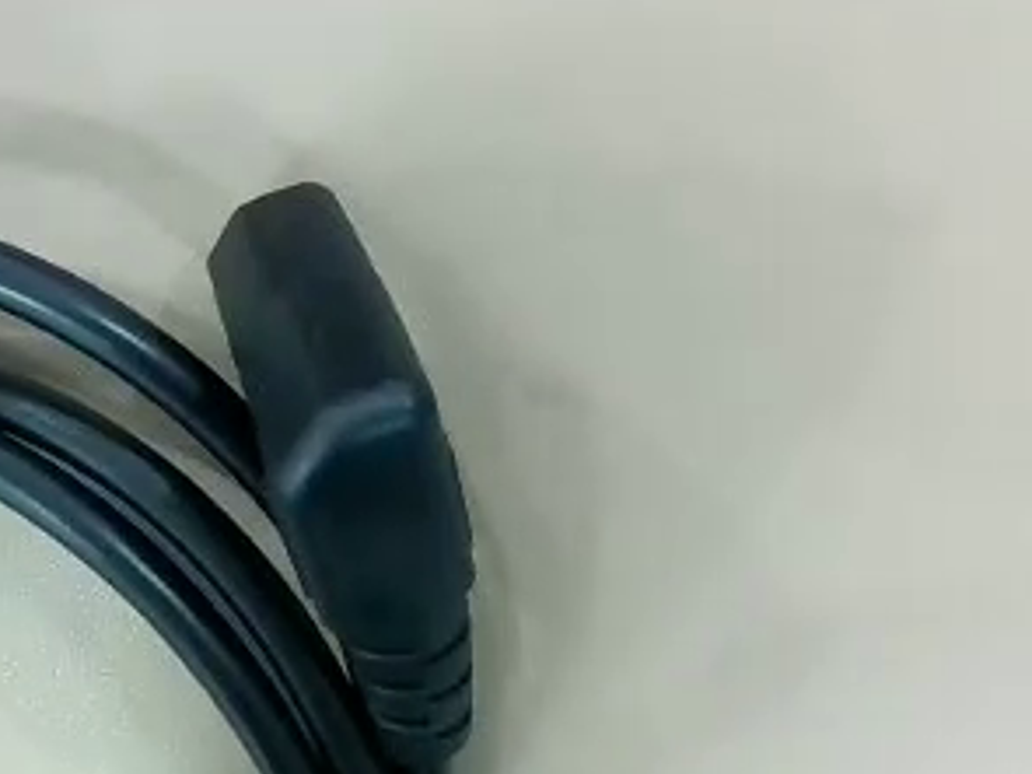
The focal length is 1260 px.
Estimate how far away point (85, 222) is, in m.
0.14
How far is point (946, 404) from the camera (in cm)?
13.6
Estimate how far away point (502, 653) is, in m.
0.15
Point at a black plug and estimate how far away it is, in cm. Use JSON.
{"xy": [344, 425], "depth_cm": 10.4}
